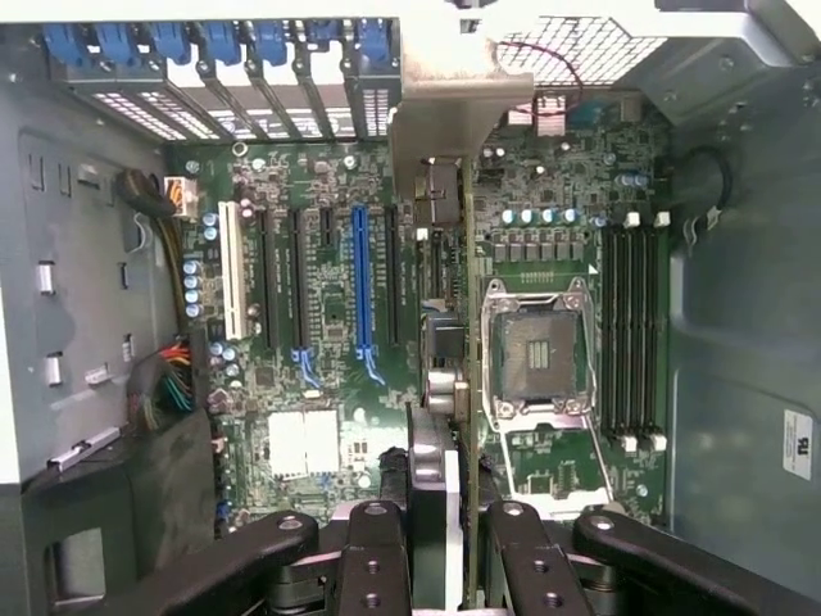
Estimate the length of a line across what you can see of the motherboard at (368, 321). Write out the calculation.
Actual size ≈ 30.5 cm
Opposite edges: (206, 324), (665, 316)
Apparent size = √((665 − 206)² + (324 − 316)²) = 459 px
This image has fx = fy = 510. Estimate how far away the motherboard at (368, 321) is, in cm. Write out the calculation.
Distance = focal length × actual size ÷ apparent size = 510 × 30.5 ÷ 459 = 33.9 cm
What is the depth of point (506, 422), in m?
0.331
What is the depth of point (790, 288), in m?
0.232
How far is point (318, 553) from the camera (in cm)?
9.5
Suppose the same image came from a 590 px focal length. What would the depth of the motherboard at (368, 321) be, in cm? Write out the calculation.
Distance = focal length × actual size ÷ apparent size = 590 × 30.5 ÷ 459 = 39.2 cm
